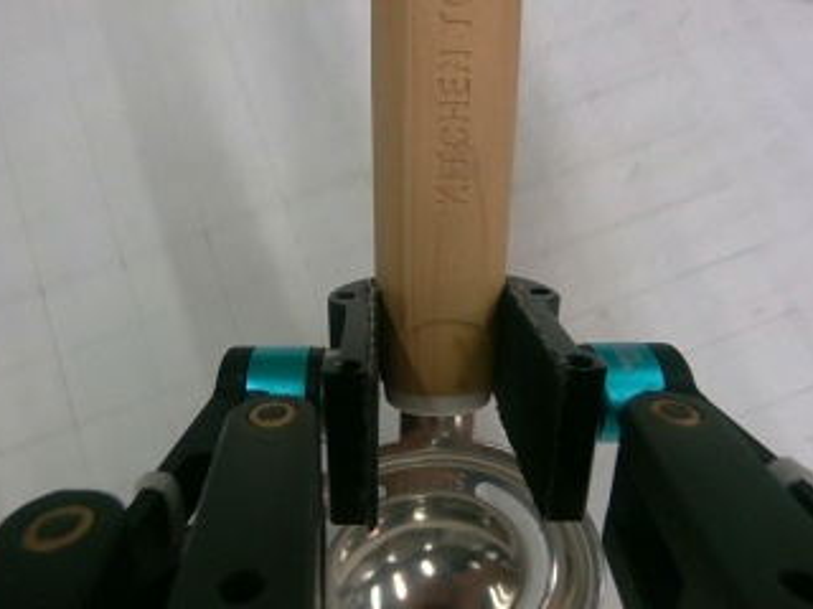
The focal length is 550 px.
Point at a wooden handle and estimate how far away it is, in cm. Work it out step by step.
Location: (445, 178)
Opposite edges: (374, 208), (509, 208)
Apparent size = 509 - 374 = 135 px
Physical size ≈ 2.3 cm
Distance = focal length * physical size / apparent size = 550 * 2.3 / 135 = 9.4 cm
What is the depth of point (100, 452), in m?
0.144
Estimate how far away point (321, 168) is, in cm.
15.9
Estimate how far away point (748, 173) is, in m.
0.156
